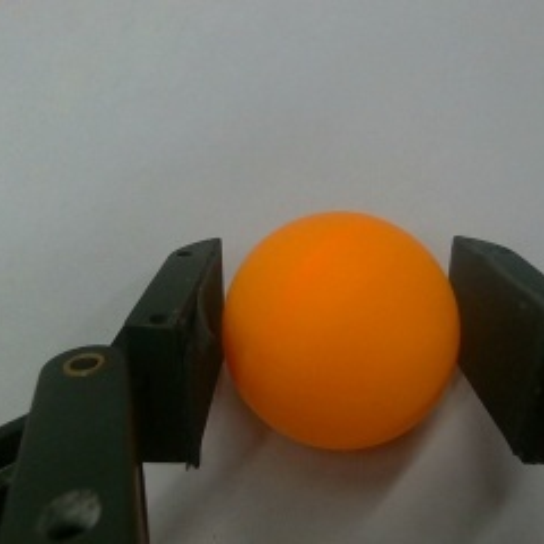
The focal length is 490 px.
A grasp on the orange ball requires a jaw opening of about four centimetres.
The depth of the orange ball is eight centimetres.
